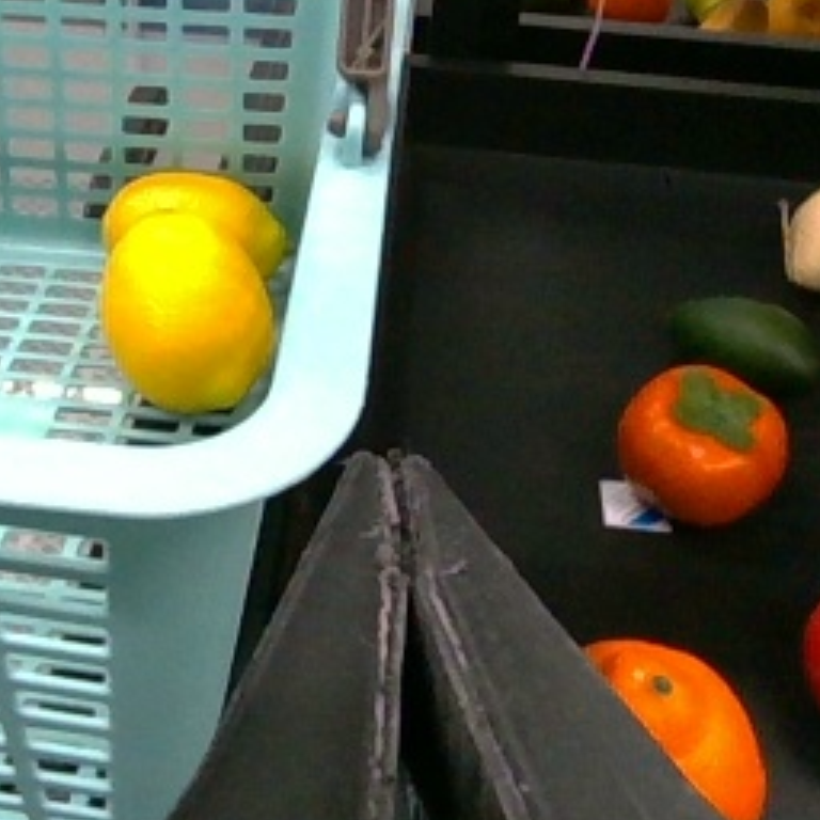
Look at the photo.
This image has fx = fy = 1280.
[request] Looking at a transparency of this image from the side where it reads correctly, is the lemon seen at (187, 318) to the right or left?
[reply] left
[request] Which way should the lemon slide to reach the farther side edge of the photo, left or right?
[reply] right
